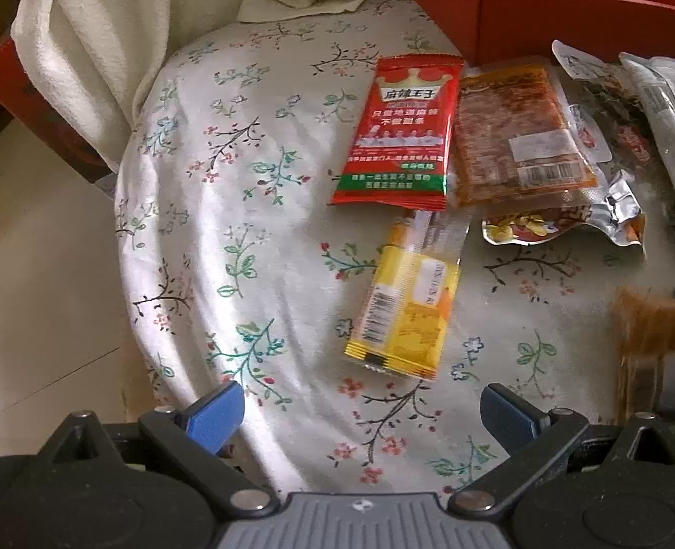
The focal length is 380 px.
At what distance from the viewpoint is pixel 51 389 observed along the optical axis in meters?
0.579

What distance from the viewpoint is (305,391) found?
17.9 centimetres

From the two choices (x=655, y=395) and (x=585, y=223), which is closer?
(x=655, y=395)

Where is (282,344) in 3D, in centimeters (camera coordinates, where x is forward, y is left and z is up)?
(19.2, 2.8, -3.5)

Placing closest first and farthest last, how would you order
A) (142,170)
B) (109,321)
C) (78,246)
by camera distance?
(142,170)
(109,321)
(78,246)

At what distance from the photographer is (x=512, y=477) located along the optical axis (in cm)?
6.1

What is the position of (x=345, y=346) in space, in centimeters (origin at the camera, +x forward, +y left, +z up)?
(18.3, -0.4, -3.5)

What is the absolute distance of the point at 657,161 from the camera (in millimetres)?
178

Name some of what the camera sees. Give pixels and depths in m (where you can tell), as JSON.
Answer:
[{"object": "floral tabletop", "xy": [256, 198], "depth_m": 0.227}, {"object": "crumpled foil wrapper", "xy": [564, 218], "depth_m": 0.166}, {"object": "yellow snack packet", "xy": [405, 311]}, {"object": "open red box", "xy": [554, 2], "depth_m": 0.174}]

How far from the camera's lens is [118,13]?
0.863ft

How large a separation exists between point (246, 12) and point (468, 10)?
0.761ft

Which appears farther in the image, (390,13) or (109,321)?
(109,321)

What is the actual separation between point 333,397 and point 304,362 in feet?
0.078

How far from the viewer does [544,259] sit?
0.553ft

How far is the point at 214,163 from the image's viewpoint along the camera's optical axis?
24.3 cm

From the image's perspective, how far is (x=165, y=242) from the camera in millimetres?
236

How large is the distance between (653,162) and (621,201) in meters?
0.064

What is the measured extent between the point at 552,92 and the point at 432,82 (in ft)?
0.246
